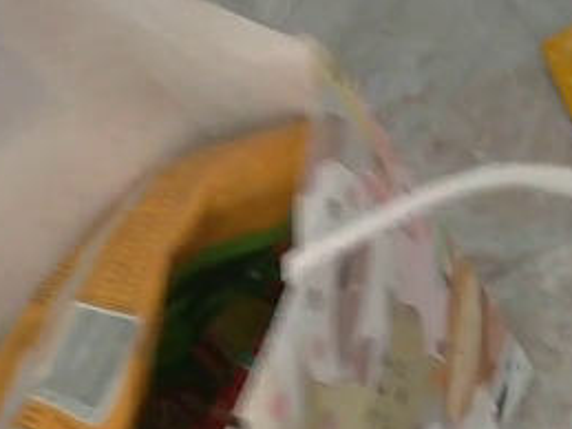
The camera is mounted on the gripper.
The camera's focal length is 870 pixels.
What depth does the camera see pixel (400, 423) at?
24 cm or so.

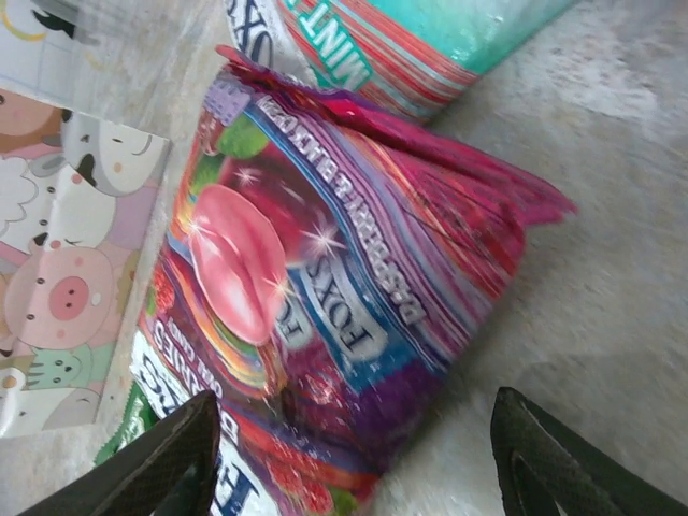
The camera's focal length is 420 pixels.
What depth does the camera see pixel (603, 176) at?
9 cm or so.

